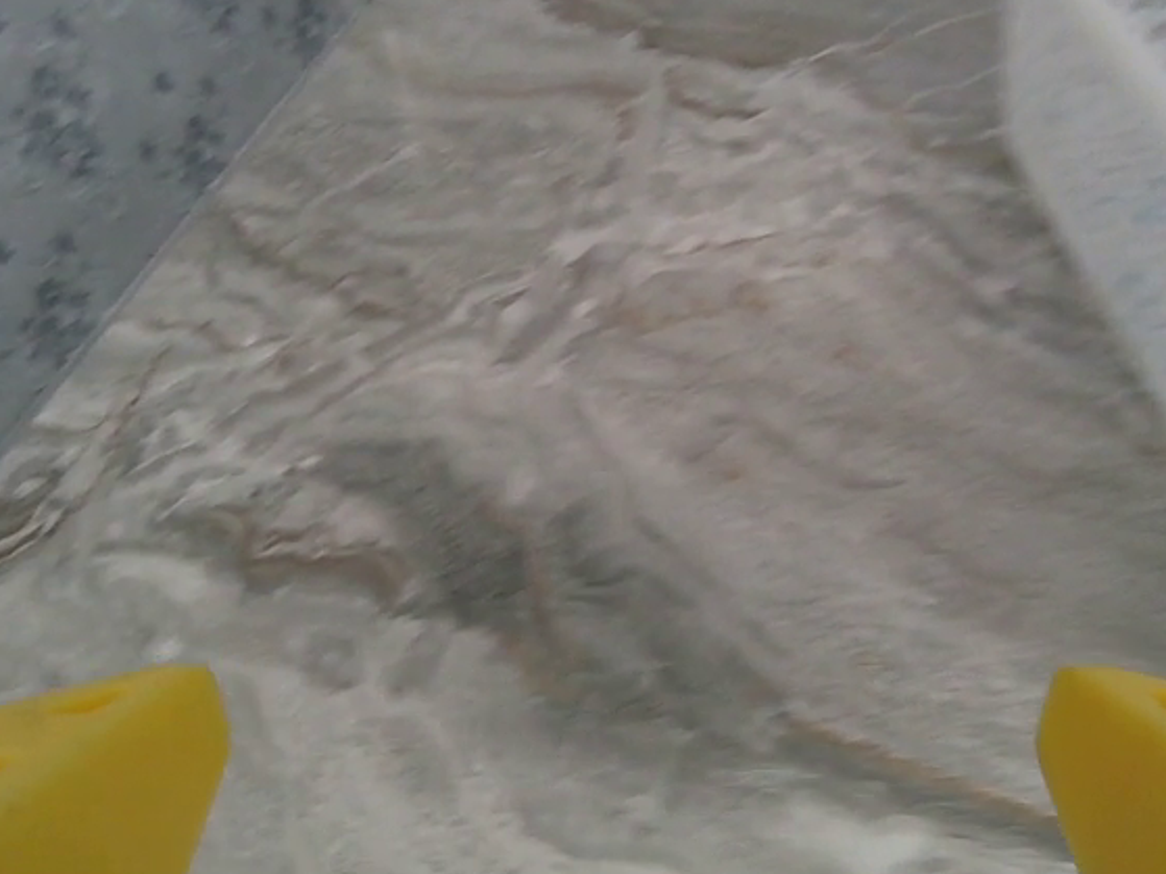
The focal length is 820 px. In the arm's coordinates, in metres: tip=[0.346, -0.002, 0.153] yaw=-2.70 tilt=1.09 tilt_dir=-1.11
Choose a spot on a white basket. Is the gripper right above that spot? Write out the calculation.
White basket: pixel (1110, 113)
Where the gripper would land: (648, 872)
Offset right in the image ~ 0.130 m
Offset up in the image ~ 0.168 m
Image right, in the arm's axes = (cos(yaw), sin(yaw)) = (cos(-2.70), sin(-2.70)) = (-0.904, -0.427)
Image up, in the arm's axes = (-sin(yaw), cos(yaw)) = (0.427, -0.904)
Move = offset right * image right + offset up * image up = 0.130 * (-0.904, -0.427) + 0.168 * (0.427, -0.904) = (-0.046, -0.207) m
Target = tip + move = (0.346, -0.002) + (-0.046, -0.207) = (0.300, -0.209) m
Distance to move = sqrt((-0.046)**2 + (-0.207)**2) = 0.212 m
Lined up (within 0.02 m)? 0.212 >= 0.02, so no
